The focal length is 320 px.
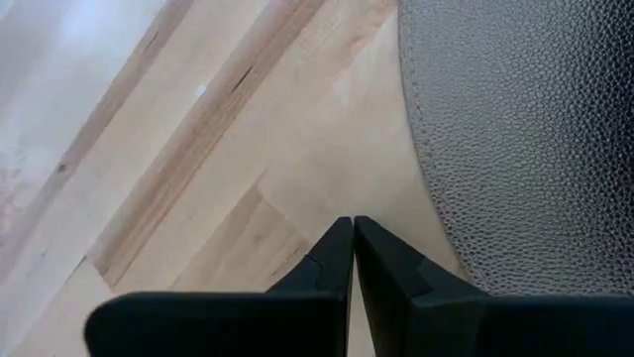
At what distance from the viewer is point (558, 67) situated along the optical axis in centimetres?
9.7

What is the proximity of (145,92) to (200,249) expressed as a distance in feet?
0.246

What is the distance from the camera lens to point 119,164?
0.479 feet

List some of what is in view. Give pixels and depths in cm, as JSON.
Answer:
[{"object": "table", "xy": [149, 149], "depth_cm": 14.1}]

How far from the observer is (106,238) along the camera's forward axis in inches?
5.75

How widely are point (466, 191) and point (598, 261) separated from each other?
4.1cm

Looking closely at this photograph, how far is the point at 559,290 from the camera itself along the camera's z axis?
9.5cm

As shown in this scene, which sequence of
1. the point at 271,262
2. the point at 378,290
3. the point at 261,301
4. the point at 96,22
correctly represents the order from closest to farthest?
1. the point at 261,301
2. the point at 378,290
3. the point at 271,262
4. the point at 96,22

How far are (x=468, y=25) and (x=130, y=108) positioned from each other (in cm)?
14.3

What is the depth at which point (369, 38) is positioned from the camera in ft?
0.377

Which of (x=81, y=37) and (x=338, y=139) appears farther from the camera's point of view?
(x=81, y=37)

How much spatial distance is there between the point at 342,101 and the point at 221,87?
0.170 ft

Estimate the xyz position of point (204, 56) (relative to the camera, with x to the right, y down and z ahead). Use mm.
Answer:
(-49, -54, 135)

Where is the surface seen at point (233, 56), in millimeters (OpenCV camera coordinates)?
(-35, -52, 131)

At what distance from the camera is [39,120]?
16.3 cm

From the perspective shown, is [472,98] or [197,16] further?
[197,16]

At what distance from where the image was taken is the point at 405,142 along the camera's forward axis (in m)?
0.109

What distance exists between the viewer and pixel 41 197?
0.160 meters
